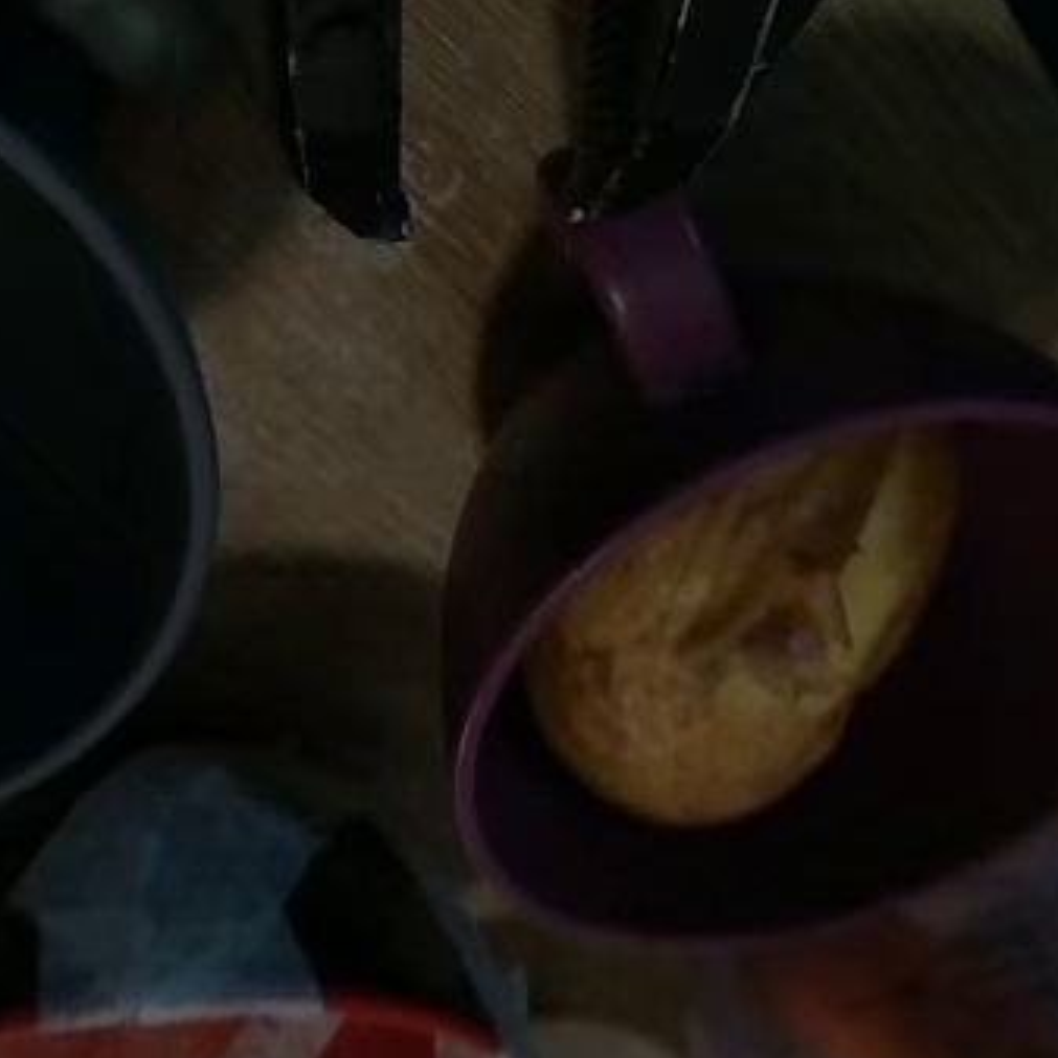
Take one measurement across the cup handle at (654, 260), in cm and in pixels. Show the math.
Physical size ≈ 1.3 cm
Edges: (592, 292), (701, 237)
Size in pixels = √((701 − 592)² + (292 − 237)²) = 122 px
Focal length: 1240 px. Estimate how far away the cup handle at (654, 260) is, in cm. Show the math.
Distance from the camera = focal length × physical size / size in pixels = 1240 × 1.3 / 122 = 13.2 cm
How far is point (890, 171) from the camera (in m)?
0.189
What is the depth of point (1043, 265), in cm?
20.6
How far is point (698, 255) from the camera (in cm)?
13.3
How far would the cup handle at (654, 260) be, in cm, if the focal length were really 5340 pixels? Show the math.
Distance from the camera = focal length × physical size / size in pixels = 5340 × 1.3 / 122 = 56.9 cm
